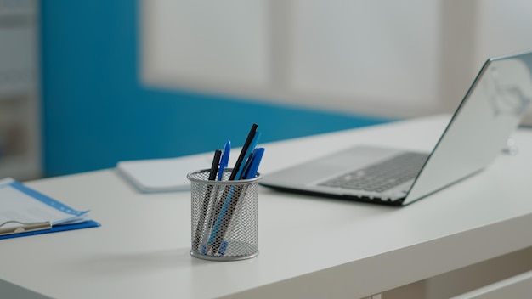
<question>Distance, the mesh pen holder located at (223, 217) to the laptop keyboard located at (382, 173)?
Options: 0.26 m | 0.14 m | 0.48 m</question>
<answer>0.48 m</answer>
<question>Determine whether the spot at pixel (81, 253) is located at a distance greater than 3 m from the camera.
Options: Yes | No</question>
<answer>No</answer>
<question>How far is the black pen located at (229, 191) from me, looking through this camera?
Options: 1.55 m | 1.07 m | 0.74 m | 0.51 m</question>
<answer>1.55 m</answer>
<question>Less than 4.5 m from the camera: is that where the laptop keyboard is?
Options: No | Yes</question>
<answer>Yes</answer>
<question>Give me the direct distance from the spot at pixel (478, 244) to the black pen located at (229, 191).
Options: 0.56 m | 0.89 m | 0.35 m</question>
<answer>0.35 m</answer>
